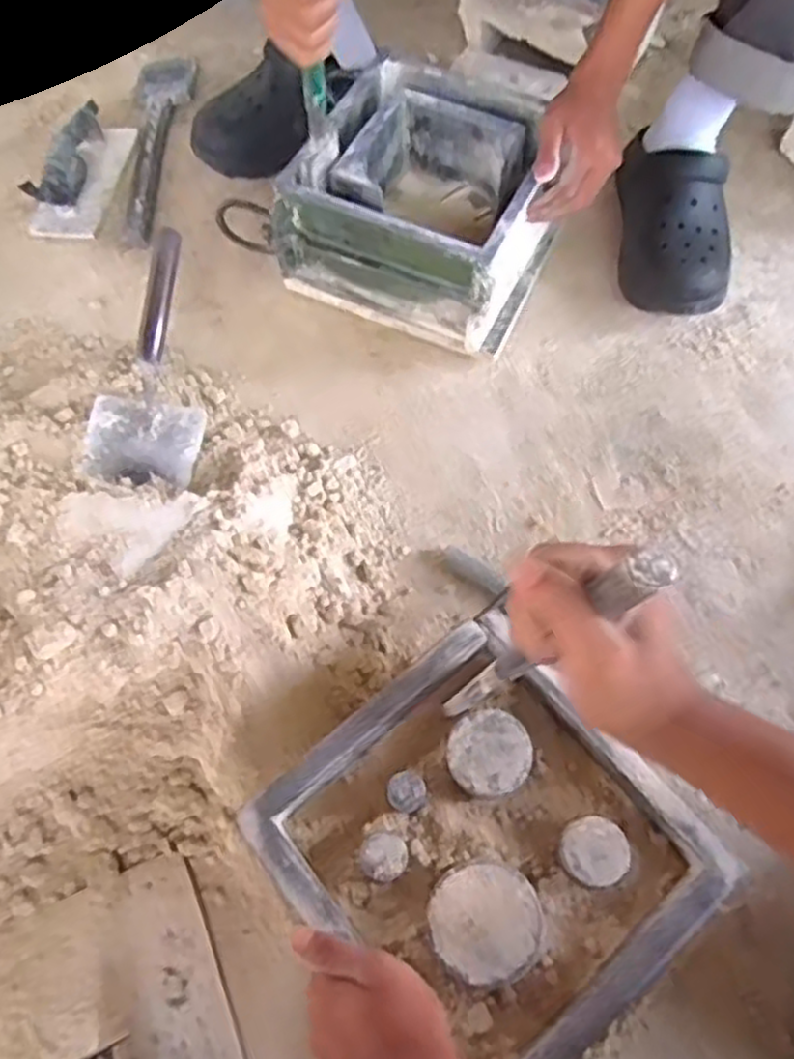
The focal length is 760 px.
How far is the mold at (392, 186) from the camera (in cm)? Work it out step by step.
Opposite edges: (277, 176), (539, 273)
True size ≈ 29.3 cm
Size in pixels = √((539 − 277)² + (273 − 176)²) = 279 px
Distance from the camera = focal length × true size / size in pixels = 760 × 29.3 / 279 = 79.8 cm
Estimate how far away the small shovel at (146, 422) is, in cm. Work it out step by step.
Opposite edges: (176, 230), (113, 481)
True size ≈ 24.6 cm
Size in pixels = √((176 − 113)² + (481 − 230)²) = 259 px
Distance from the camera = focal length × true size / size in pixels = 760 × 24.6 / 259 = 72.2 cm
